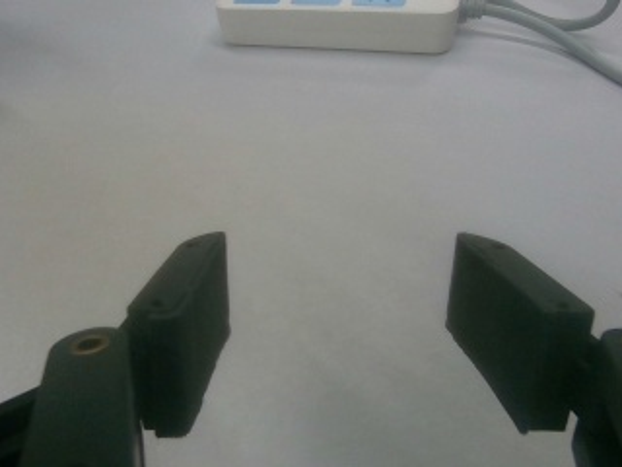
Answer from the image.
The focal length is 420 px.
How far does point (426, 45) sit from point (276, 419) in cm? Tell me briefly.
Close to 24.6 centimeters.
Find the depth of point (576, 253). (Unit: cm) Tell me briefly.
Maybe 18.6 centimeters.
Estimate the real-world distance between point (212, 94) and point (335, 90). (Unit: cm) Tell me briefly.
About 8.1 centimeters, straight-line.
How much further from the camera does point (426, 45) appear to be than point (276, 419) in cm? Answer in a sentence.
It's 12.6 centimeters farther away.
Give the depth of point (304, 49) relative to the camera. (Unit: cm) Tell me briefly.
About 30.4 centimeters from the camera.
i need the depth for point (212, 94)
(Unit: cm) Answer in a sentence.
I'd estimate 28.0 centimeters.
Between point (576, 253) and point (193, 129), how far is it in cm? Answer in a sentence.
My estimate is 21.6 centimeters.
What depth would a depth sensor at the camera report for point (335, 90) in cm? Tell me briefly.
Looks like 27.1 centimeters.
